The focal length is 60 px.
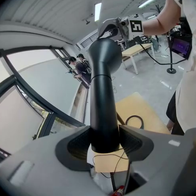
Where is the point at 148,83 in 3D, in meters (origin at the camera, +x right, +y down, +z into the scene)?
(1.423, -0.415, 1.328)

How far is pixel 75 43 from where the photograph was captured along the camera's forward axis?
2793 mm

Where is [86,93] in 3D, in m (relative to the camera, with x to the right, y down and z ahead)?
(-0.438, -0.179, 2.251)

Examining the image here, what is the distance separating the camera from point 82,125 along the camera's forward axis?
3.887 feet

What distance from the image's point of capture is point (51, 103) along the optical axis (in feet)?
3.197

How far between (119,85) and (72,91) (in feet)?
5.291

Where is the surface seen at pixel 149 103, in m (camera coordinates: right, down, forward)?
(1.128, 0.133, 1.052)

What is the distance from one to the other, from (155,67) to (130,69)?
3.455 ft

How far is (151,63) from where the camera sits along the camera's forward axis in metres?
1.649

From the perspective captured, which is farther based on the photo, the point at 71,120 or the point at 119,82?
the point at 119,82

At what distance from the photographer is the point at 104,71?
0.112 metres

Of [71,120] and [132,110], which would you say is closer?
[132,110]

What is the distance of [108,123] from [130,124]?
446 millimetres

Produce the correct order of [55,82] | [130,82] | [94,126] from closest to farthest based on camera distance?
[94,126] < [55,82] < [130,82]

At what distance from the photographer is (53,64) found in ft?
4.635

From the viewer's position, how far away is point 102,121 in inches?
3.69

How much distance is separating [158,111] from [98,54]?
143.8 centimetres

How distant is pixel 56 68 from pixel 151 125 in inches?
87.20

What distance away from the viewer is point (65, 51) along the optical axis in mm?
2327

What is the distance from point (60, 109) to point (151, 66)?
3.064 m

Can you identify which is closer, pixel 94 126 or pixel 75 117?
pixel 94 126

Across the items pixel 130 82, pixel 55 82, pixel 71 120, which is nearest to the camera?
pixel 71 120

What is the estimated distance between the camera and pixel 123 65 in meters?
2.954
